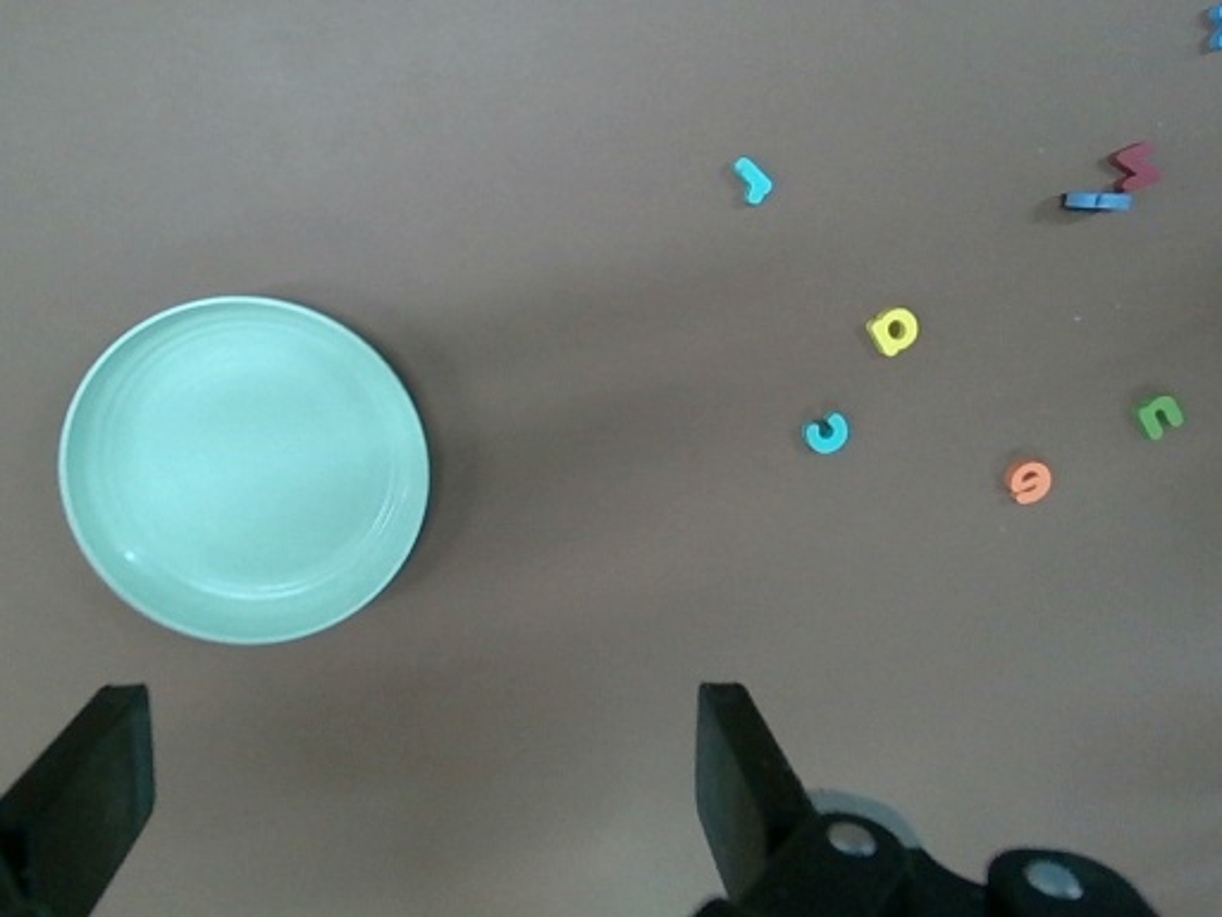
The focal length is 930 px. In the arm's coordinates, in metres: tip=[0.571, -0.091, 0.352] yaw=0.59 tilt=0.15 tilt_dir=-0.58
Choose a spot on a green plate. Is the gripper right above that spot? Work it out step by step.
Green plate: at (242, 469)
Where the gripper would land: (426, 320)
Error right in the image ≈ -0.106 m
Error up in the image ≈ -0.079 m
Image right, in the arm's axes = (cos(yaw), sin(yaw)) = (cos(0.59), sin(0.59)) = (0.831, 0.556)
Image up, in the arm's axes = (-sin(yaw), cos(yaw)) = (-0.556, 0.831)
Move = error right × image right + error up × image up = -0.106 × (0.831, 0.556) + (-0.079) × (-0.556, 0.831) = (-0.044, -0.125) m
Goal = tip + move = (0.571, -0.091) + (-0.044, -0.125) = (0.527, -0.216) m
Distance to move = √((-0.044)² + (-0.125)²) = 0.133 m
Lined up (within 0.02 m)? 0.133 ≥ 0.02, so no
